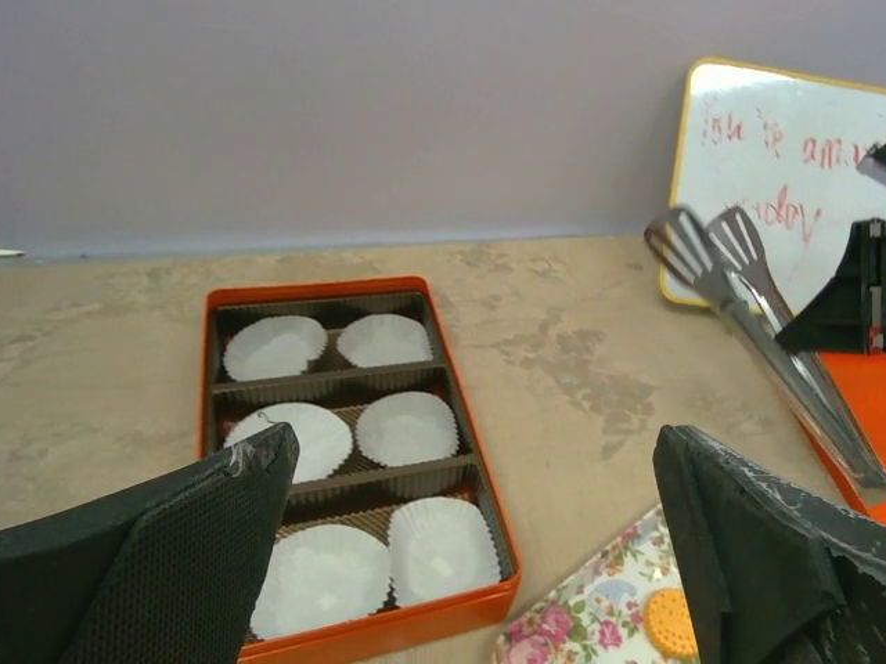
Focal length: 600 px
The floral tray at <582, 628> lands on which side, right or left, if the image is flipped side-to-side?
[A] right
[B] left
B
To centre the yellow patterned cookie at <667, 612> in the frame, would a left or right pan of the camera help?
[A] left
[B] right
B
